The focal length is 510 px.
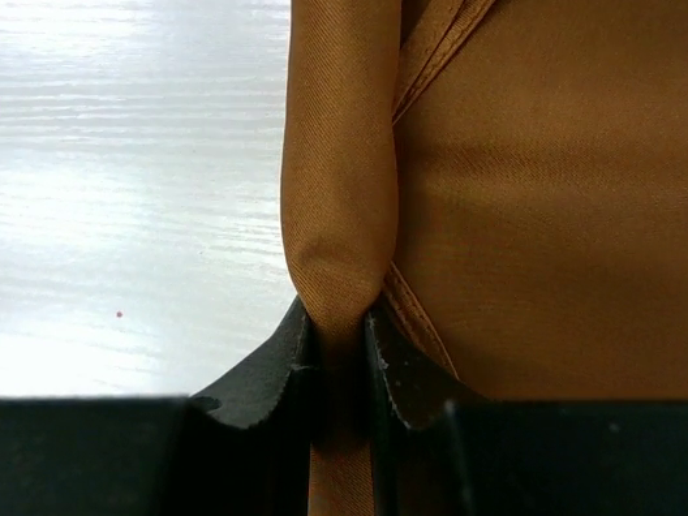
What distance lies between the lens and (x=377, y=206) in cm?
12.9

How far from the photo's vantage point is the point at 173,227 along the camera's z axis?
17.0 centimetres

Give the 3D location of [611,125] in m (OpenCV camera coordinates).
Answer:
(0.066, -0.033, 0.124)

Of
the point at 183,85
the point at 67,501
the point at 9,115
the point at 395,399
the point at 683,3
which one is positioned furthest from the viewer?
the point at 9,115

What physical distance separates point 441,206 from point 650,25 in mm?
66

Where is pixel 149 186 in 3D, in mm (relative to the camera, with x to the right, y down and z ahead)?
(-65, -24, 170)

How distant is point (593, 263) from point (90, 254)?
164 mm

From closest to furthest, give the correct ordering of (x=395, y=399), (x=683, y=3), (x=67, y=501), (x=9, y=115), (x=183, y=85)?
(x=67, y=501) < (x=395, y=399) < (x=683, y=3) < (x=183, y=85) < (x=9, y=115)

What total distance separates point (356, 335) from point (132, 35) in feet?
0.396

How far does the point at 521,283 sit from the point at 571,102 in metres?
0.048

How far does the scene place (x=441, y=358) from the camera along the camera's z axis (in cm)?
14.7

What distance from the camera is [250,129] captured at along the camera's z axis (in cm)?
15.5

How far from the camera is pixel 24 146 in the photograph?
0.183 meters

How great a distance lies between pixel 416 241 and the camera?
5.62 inches

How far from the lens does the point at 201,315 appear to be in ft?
0.567

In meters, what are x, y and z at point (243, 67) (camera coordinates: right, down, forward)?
(-0.031, -0.058, 0.153)

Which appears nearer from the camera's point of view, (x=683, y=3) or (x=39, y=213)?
(x=683, y=3)

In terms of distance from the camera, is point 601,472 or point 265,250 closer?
point 601,472

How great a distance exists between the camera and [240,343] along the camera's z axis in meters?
0.170

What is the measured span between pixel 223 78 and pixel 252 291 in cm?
6.7

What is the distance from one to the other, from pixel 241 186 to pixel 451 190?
0.214 feet

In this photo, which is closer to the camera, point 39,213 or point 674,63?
point 674,63

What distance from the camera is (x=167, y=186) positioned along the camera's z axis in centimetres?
16.8
